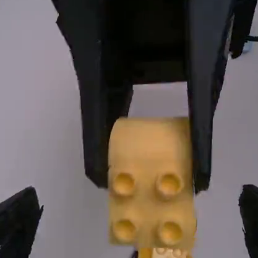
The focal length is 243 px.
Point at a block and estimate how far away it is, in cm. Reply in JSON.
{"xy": [152, 177], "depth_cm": 8.1}
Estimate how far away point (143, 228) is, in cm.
8.0
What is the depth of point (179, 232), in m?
0.08
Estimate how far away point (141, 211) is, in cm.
8.0
